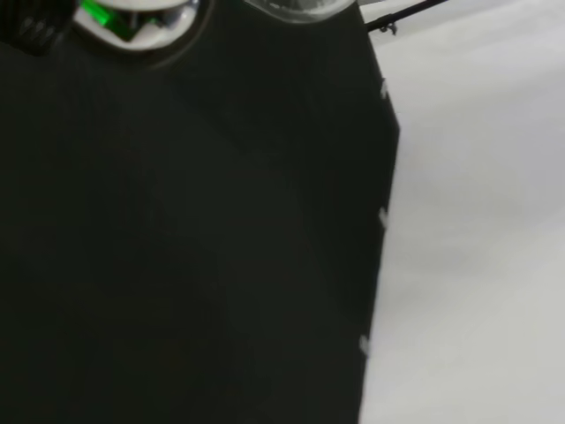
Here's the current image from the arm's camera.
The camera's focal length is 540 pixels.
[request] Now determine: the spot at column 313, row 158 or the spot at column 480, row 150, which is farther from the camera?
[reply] The spot at column 480, row 150
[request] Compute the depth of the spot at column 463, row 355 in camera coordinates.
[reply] 78.2 cm
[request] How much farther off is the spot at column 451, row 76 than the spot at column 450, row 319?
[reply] 34.8 cm
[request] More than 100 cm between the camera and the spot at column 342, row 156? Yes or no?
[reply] No
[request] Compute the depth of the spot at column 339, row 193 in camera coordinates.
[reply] 81.5 cm
